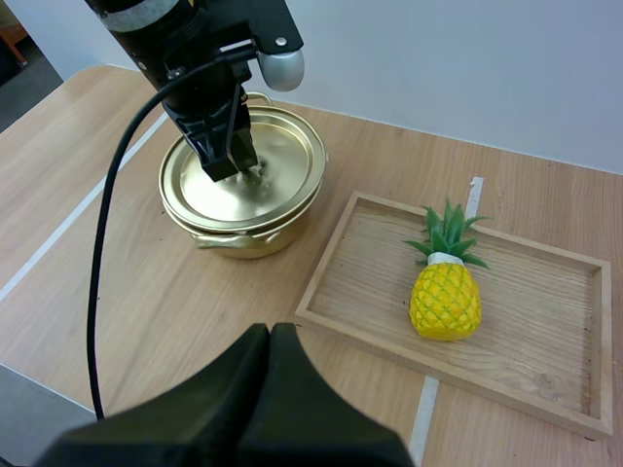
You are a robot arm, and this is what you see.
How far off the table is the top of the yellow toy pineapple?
69 mm
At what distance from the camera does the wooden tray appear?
329 mm
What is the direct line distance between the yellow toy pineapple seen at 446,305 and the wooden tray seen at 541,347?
111 mm
